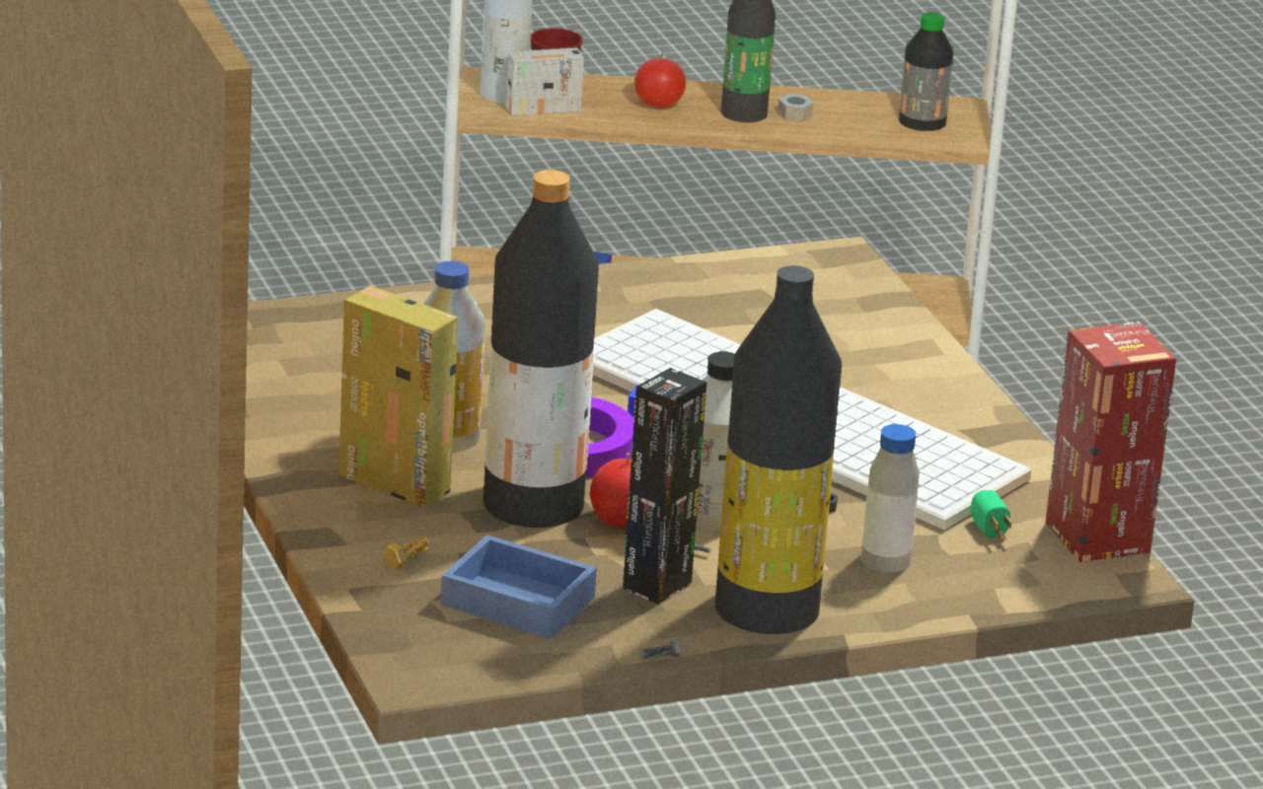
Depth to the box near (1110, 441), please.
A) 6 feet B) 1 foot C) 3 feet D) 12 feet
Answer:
D)
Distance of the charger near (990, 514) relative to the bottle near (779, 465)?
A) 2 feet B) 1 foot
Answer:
B)
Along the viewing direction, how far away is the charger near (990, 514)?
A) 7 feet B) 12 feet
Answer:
B)
